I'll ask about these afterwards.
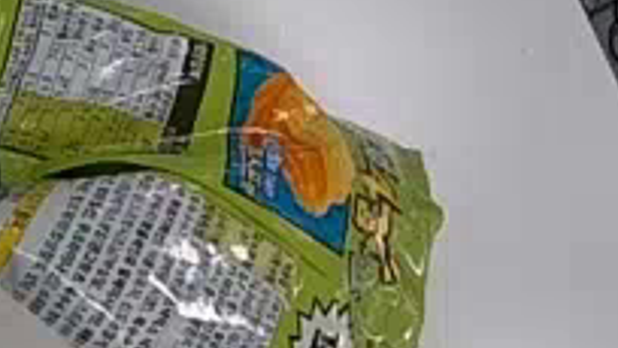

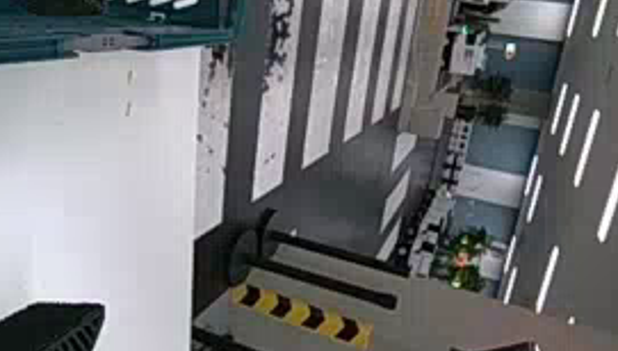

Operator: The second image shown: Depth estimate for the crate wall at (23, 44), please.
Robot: The depth is 236 mm.
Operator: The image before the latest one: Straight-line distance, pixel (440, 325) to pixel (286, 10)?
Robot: That's roughly 213 mm.
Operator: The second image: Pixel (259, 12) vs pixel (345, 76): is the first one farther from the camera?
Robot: No
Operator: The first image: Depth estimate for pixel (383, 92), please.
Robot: The depth is 396 mm.
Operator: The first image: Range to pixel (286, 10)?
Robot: Roughly 356 mm from the viewpoint.
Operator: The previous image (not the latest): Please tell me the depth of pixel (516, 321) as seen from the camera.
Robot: It's 461 mm away.
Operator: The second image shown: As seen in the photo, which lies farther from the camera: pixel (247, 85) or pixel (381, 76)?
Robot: Pixel (381, 76) is further away.
